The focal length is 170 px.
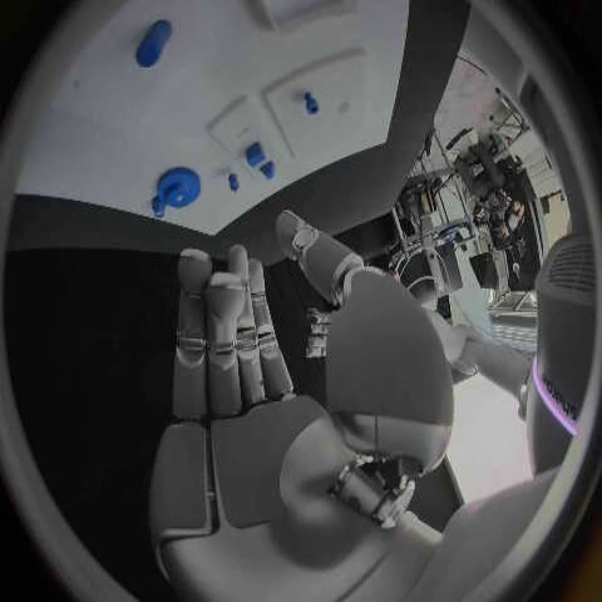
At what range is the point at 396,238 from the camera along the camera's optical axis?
121.6 cm

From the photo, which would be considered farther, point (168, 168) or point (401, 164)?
point (401, 164)

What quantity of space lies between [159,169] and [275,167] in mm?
165

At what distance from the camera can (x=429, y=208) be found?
1049 millimetres

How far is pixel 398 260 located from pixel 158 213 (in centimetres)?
148.6

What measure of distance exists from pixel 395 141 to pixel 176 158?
34.9cm

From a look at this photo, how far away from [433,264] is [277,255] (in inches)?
44.68

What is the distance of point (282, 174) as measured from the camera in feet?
0.84

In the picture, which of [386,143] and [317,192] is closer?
[386,143]

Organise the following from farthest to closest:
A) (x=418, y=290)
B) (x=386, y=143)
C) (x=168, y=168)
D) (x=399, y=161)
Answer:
(x=418, y=290)
(x=399, y=161)
(x=386, y=143)
(x=168, y=168)

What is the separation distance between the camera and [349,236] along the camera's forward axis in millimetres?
1340

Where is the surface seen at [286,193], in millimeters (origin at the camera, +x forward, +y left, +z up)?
(317, 19, 174)

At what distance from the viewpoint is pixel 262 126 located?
15.4 cm

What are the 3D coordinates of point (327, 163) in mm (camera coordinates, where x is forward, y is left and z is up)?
(256, -56, 193)

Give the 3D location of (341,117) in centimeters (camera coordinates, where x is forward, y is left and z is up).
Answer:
(16.4, -5.9, 19.0)

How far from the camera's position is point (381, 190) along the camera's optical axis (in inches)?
15.71

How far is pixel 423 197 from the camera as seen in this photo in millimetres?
1050

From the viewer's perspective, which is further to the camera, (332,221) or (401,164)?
(332,221)

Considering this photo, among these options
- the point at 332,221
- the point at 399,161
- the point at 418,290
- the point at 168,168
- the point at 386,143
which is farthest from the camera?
the point at 418,290

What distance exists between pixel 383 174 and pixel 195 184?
39.0cm

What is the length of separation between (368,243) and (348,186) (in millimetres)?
1074

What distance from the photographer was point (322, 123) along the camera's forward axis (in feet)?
0.56

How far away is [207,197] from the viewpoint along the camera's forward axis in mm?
230
